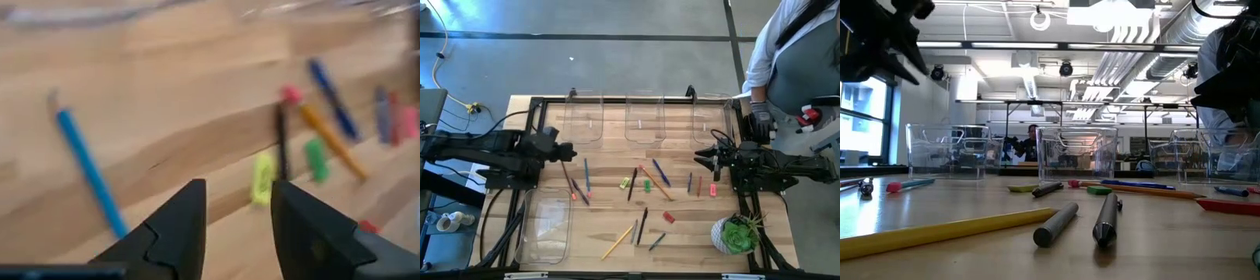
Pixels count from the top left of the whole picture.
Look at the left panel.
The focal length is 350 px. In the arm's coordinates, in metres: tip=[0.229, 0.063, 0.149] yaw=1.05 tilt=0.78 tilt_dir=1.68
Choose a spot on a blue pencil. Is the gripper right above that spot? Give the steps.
Blue pencil: at (88, 172)
Spot straight below the gripper: (70, 179)
Offset right in the image ≈ 0.011 m
Offset up in the image ≈ 0.004 m
Image right, in the arm's axes = (cos(yaw), sin(yaw)) = (cos(1.05), sin(1.05)) = (0.498, 0.867)
Image up, in the arm's axes = (-sin(yaw), cos(yaw)) = (-0.867, 0.498)
Move = offset right × image right + offset up × image up = 0.011 × (0.498, 0.867) + 0.004 × (-0.867, 0.498) = (0.002, 0.012) m
Goal = tip + move = (0.229, 0.063) + (0.002, 0.012) = (0.231, 0.075) m
Length of the move = √(0.002² + 0.012²) = 0.012 m
Lined up (within 0.02 m)? 0.012 < 0.02, so yes
